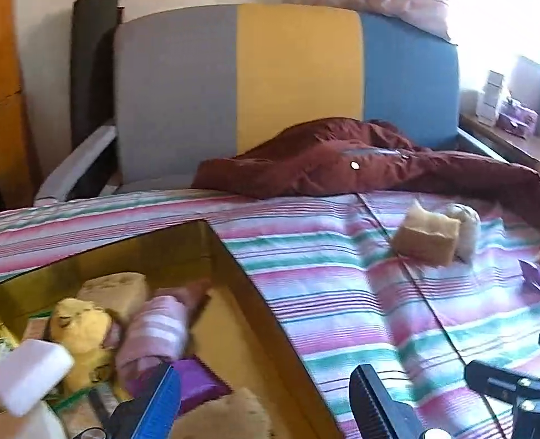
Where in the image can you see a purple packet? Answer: column 199, row 384
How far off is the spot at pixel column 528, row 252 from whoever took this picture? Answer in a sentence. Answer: Measured from the camera, the spot at pixel column 528, row 252 is 442 millimetres away.
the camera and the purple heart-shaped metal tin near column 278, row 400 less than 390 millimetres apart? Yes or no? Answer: This image doesn't seem to have a purple heart-shaped metal tin in it.
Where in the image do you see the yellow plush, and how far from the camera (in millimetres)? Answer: column 81, row 328, 217 millimetres
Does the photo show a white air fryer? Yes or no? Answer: no
